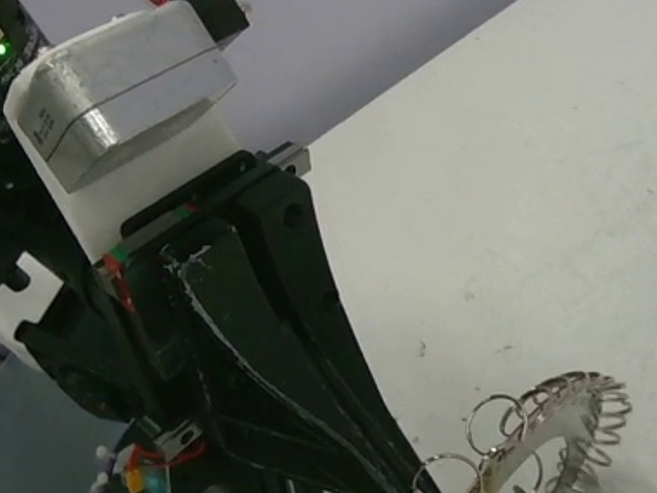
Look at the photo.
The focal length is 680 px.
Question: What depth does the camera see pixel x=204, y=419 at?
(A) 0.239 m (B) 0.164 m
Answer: A

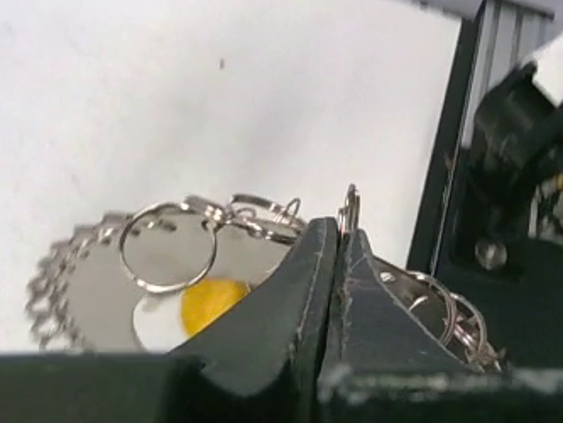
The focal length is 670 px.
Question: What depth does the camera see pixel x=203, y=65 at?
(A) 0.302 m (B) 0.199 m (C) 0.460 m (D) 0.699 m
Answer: D

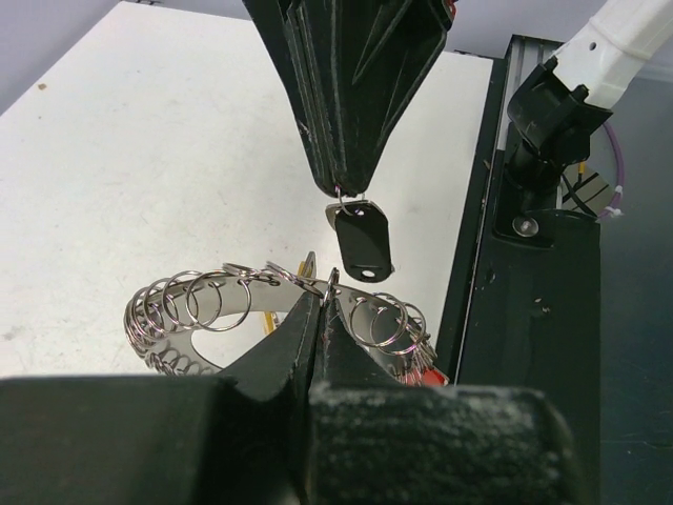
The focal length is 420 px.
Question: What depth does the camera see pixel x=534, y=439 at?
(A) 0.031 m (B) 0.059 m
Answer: A

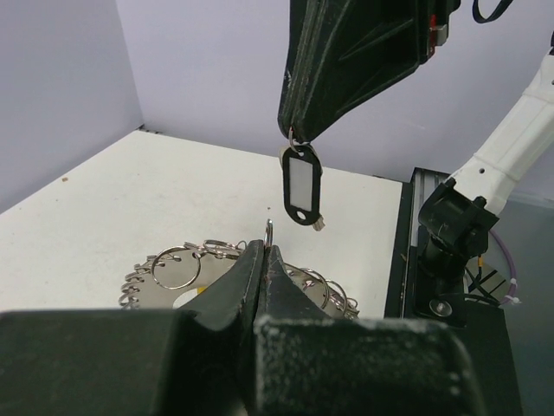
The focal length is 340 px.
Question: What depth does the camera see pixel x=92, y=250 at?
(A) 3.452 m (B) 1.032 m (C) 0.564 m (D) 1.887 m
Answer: C

